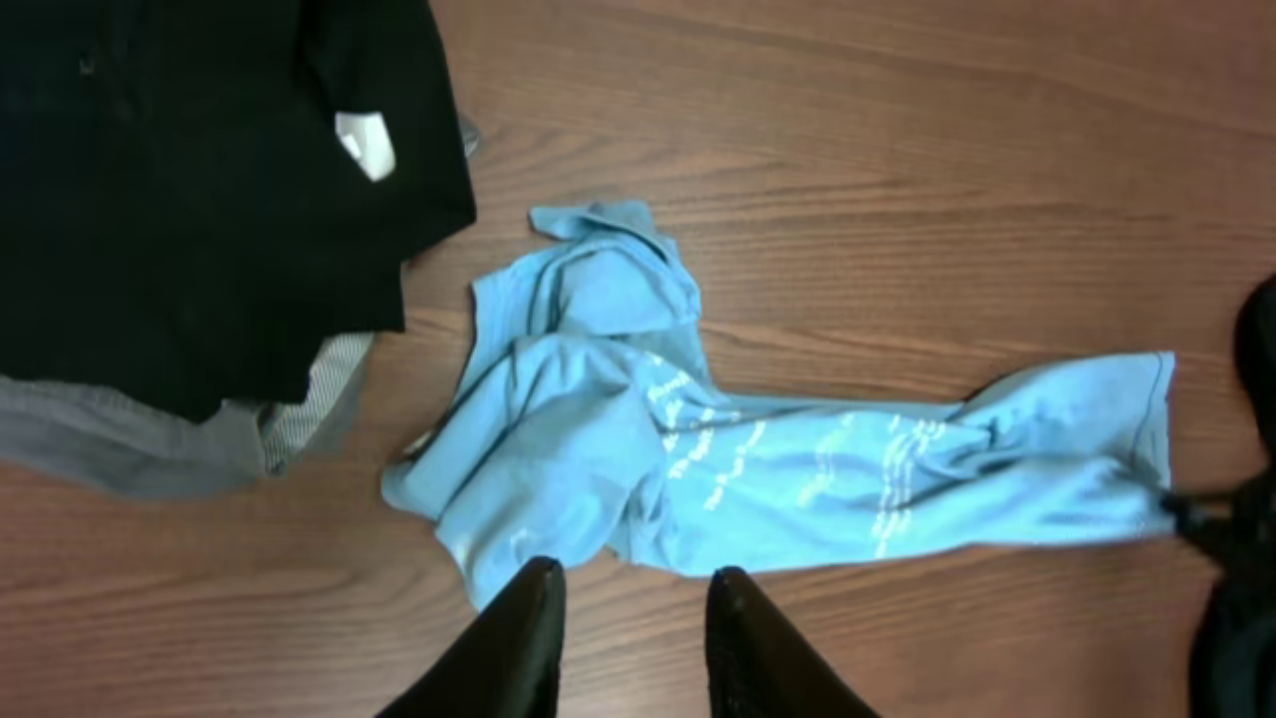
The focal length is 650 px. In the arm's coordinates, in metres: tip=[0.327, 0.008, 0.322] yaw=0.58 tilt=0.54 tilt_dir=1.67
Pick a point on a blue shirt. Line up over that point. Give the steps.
Blue shirt: at (800, 469)
Going straight down, the gripper lands at: (504, 422)
Error right in the picture ≈ 0.202 m
Error up in the picture ≈ -0.036 m
Picture right, in the arm's axes = (cos(yaw), sin(yaw)) = (cos(0.58), sin(0.58)) = (0.836, 0.548)
Picture up, in the arm's axes = (-sin(yaw), cos(yaw)) = (-0.548, 0.836)
Move = error right * picture right + error up * picture up = 0.202 * (0.836, 0.548) + (-0.036) * (-0.548, 0.836) = (0.189, 0.081) m
Target = tip + move = (0.327, 0.008) + (0.189, 0.081) = (0.516, 0.089) m
Length of the move = sqrt(0.189^2 + 0.081^2) = 0.206 m
Lined up to begin with (within 0.02 m)? 0.206 >= 0.02, so no
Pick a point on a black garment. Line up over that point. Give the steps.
Black garment: at (180, 180)
Going straight down, the gripper lands at: (504, 422)
Error right in the picture ≈ -0.136 m
Error up in the picture ≈ 0.107 m
Picture right, in the arm's axes = (cos(yaw), sin(yaw)) = (cos(0.58), sin(0.58)) = (0.836, 0.548)
Picture up, in the arm's axes = (-sin(yaw), cos(yaw)) = (-0.548, 0.836)
Move = error right * picture right + error up * picture up = -0.136 * (0.836, 0.548) + 0.107 * (-0.548, 0.836) = (-0.172, 0.015) m
Target = tip + move = (0.327, 0.008) + (-0.172, 0.015) = (0.155, 0.023) m
Length of the move = sqrt((-0.172)^2 + 0.015^2) = 0.173 m
Lined up to begin with (within 0.02 m)? 0.173 >= 0.02, so no
